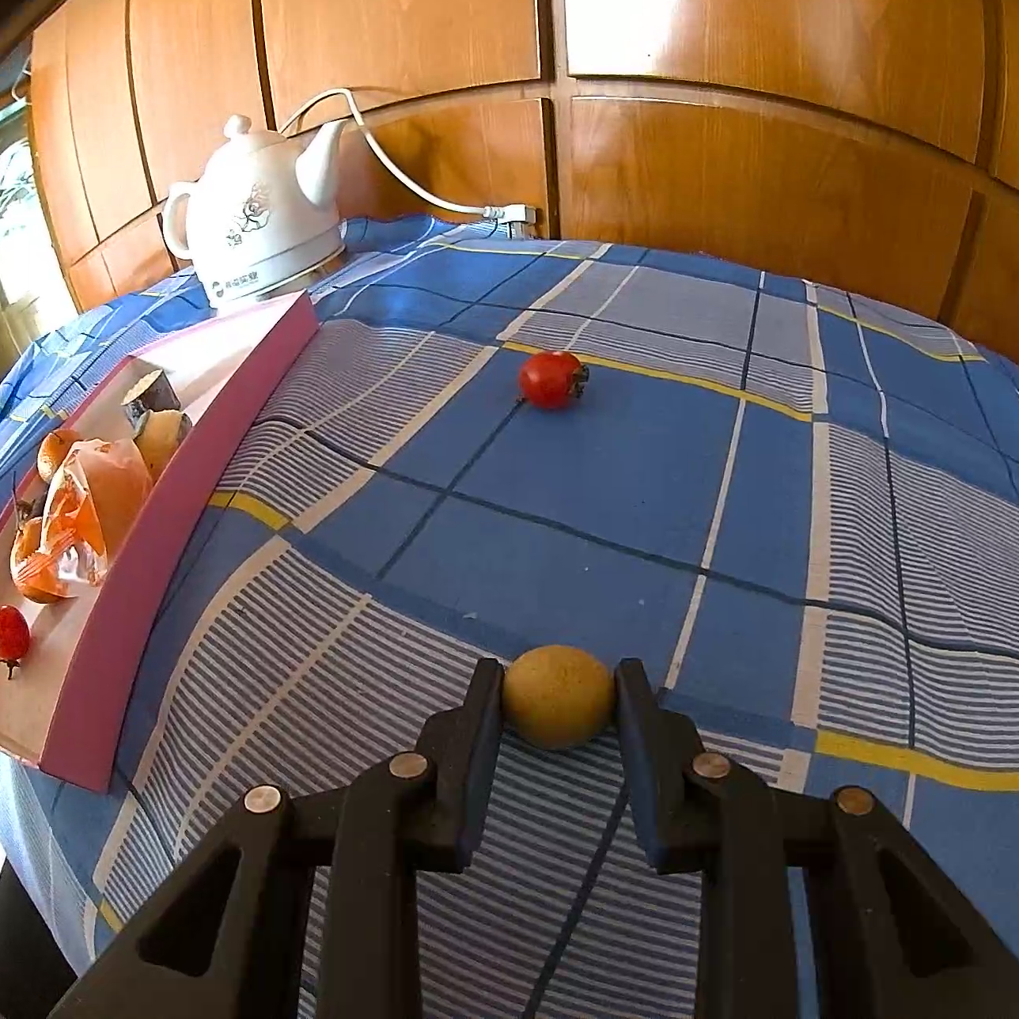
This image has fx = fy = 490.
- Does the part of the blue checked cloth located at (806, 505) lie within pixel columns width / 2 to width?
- yes
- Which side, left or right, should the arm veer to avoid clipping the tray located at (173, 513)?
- right
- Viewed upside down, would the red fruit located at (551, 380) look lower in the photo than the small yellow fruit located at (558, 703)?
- yes
